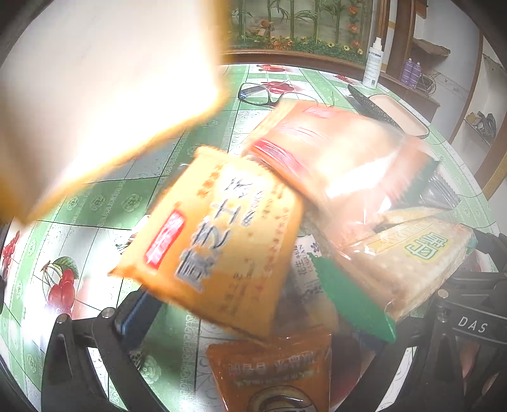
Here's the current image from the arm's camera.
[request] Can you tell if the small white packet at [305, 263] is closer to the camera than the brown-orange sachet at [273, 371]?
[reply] no
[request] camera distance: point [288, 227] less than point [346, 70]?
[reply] yes
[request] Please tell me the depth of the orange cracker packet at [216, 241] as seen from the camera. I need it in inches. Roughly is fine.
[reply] 3 in
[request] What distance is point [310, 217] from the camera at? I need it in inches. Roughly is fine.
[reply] 4 in
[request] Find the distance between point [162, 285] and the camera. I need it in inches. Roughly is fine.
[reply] 3 in
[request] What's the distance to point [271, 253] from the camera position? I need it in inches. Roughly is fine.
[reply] 3 in
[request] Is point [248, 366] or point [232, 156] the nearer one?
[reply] point [248, 366]
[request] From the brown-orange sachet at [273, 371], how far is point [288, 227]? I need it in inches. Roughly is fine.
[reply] 3 in
